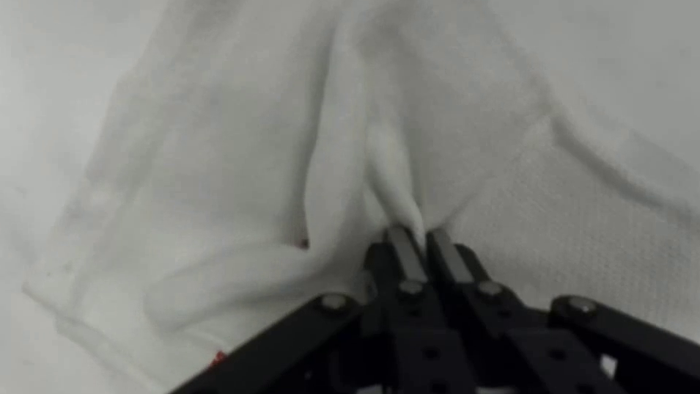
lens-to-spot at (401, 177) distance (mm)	166
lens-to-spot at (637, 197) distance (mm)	165
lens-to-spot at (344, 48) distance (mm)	161
